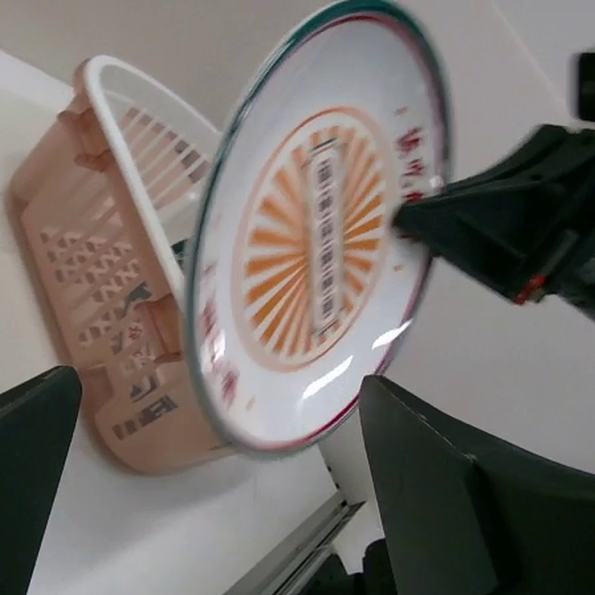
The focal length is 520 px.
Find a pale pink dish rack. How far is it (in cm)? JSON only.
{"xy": [106, 191], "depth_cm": 42.8}
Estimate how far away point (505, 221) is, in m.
0.296
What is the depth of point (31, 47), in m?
0.670
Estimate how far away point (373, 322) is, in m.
0.298
